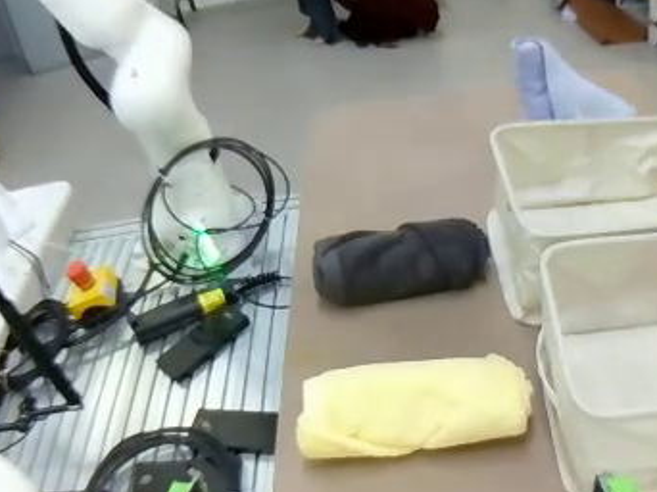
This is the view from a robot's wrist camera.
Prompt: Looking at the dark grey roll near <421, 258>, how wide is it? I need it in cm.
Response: About 8.3 centimeters

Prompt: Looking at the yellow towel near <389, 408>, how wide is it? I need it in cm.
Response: About 8.4 centimeters

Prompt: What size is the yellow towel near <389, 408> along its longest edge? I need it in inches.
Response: About 8.6 inches

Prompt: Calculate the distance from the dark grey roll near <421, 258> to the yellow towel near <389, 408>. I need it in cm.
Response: About 21.7 centimeters

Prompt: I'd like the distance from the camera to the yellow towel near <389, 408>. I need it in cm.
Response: About 65.8 centimeters

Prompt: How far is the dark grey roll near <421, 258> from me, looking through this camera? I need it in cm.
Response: About 81.1 centimeters

